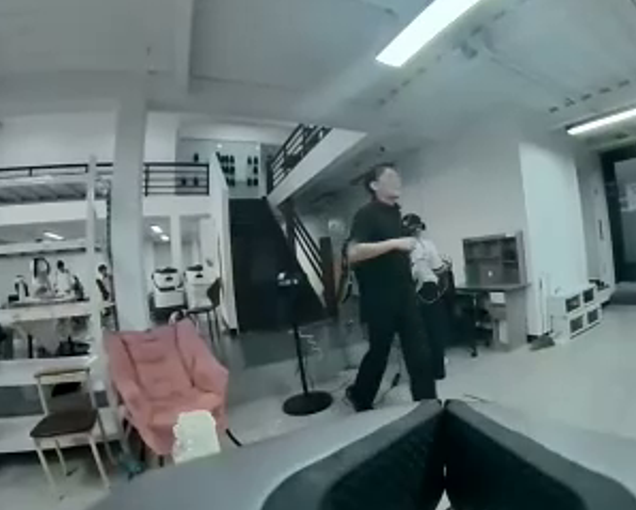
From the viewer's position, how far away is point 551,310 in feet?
9.913

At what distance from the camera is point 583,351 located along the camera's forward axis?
96.83 inches

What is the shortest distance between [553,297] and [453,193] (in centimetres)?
186.4

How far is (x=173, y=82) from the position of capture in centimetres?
273.0

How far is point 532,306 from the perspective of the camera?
3.081 metres

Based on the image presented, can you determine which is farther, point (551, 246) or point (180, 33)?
point (551, 246)

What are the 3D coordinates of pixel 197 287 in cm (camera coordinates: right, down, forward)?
(-221.4, 57.8, 620.4)

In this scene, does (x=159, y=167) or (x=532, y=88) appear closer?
(x=532, y=88)

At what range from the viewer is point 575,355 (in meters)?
2.431

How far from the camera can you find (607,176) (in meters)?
3.770

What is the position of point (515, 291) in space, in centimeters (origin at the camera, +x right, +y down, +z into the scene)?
(215.6, 43.8, 312.9)

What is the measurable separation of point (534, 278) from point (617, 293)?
8.491 ft

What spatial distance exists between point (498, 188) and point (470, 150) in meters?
0.662

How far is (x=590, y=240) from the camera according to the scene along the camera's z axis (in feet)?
12.355

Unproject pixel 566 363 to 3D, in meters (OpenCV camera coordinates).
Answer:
(2.203, 1.077, 2.306)

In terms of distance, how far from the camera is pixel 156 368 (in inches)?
84.17

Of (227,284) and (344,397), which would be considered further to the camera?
(227,284)

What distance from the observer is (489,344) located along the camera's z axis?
10.900 feet

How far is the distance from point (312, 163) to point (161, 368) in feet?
12.431

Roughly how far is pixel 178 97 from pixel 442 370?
3.378 m

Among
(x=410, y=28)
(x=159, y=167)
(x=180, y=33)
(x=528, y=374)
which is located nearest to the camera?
(x=410, y=28)

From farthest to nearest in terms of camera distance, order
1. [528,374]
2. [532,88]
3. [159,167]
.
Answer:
1. [159,167]
2. [532,88]
3. [528,374]

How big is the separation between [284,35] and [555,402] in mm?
3389
